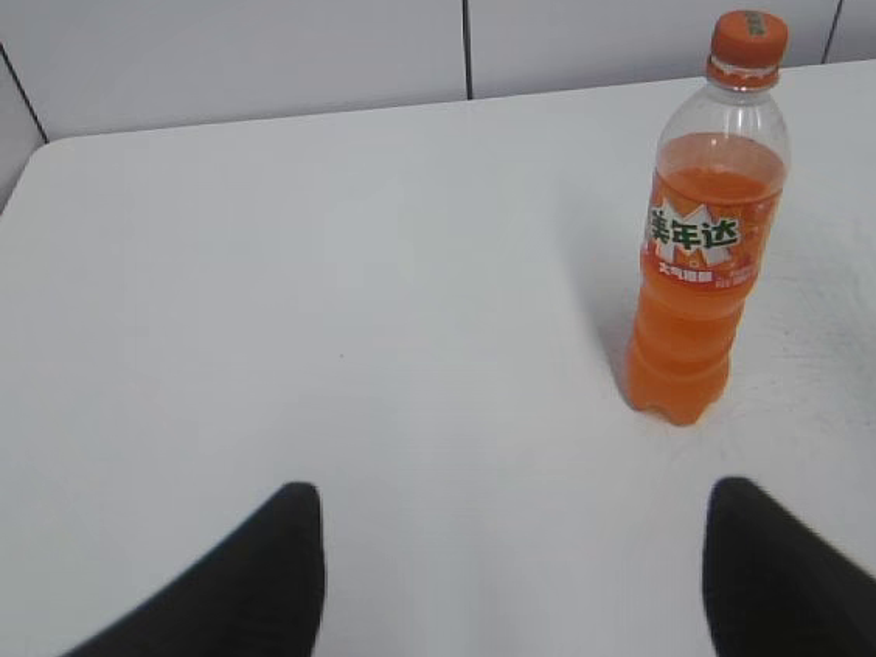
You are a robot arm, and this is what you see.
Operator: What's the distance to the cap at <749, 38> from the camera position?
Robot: 31.8 centimeters.
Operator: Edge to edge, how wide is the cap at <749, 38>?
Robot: 3.1 centimeters.
